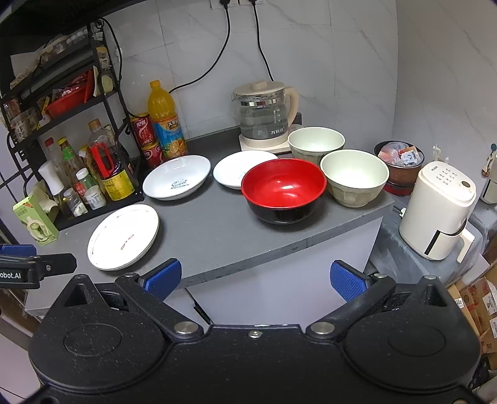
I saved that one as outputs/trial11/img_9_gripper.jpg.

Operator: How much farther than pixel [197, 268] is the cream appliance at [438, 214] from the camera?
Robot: roughly 0.085 metres
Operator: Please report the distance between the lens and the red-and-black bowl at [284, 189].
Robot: roughly 0.507 metres
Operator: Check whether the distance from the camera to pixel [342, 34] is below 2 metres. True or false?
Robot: true
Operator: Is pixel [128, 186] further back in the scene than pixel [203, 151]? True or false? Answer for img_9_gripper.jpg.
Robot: false
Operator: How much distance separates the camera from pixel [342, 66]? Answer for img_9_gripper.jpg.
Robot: roughly 0.738 metres
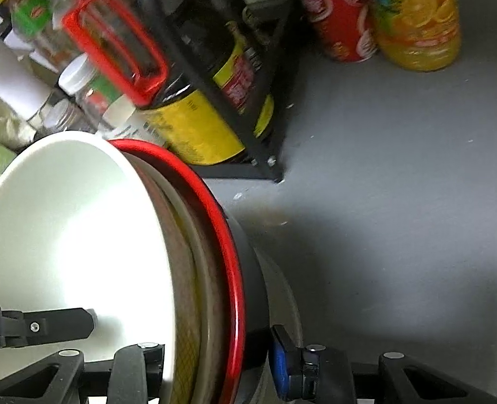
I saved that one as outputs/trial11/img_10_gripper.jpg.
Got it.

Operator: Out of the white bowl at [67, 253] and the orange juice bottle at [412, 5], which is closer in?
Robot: the white bowl
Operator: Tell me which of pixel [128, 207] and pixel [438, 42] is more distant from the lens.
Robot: pixel [438, 42]
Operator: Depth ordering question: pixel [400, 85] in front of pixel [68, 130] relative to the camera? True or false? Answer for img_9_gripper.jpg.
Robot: false
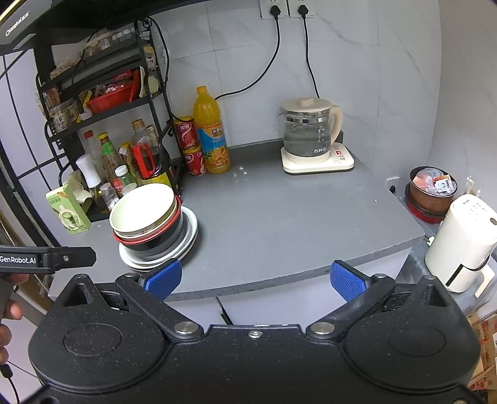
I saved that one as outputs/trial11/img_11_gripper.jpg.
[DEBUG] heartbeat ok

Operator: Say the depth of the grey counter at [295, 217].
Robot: roughly 0.539 metres
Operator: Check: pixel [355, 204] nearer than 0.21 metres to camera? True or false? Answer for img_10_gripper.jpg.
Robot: false
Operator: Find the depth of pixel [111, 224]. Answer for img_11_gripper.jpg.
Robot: roughly 0.400 metres
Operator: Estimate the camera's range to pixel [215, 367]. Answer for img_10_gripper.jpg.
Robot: roughly 0.099 metres
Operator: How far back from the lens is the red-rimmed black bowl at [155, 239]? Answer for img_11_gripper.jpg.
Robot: roughly 0.409 metres
